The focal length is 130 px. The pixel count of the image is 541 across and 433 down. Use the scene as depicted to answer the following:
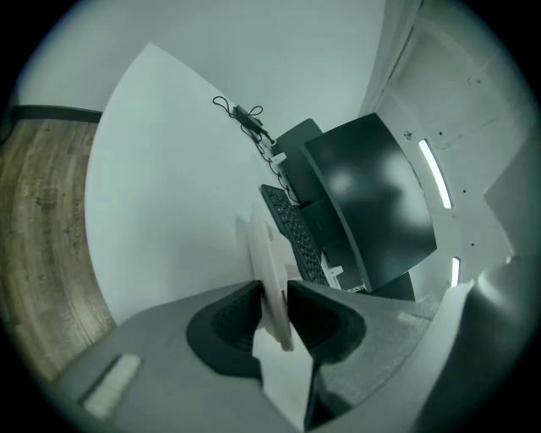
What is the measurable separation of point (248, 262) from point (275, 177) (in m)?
0.336

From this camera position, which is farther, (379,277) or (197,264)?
(379,277)

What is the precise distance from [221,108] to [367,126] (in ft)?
1.474

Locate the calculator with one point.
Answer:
(269, 271)

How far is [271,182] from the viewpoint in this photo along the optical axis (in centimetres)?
34.4

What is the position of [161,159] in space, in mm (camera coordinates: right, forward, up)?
(-95, 85, 50)

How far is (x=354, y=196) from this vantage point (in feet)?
1.079

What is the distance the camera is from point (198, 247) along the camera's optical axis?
8.7cm

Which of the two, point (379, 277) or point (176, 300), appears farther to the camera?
point (379, 277)

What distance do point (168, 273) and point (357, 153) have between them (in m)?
0.473

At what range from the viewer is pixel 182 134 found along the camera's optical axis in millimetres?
117

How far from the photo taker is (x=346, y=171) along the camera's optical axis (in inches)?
13.11

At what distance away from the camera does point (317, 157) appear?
0.355 metres

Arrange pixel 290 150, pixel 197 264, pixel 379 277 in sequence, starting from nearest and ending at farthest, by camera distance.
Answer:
pixel 197 264, pixel 379 277, pixel 290 150

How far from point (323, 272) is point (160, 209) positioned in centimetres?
35.6

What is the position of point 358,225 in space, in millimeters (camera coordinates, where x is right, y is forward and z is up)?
(254, 327, -25)

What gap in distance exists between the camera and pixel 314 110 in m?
1.180

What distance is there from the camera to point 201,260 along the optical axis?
0.084m
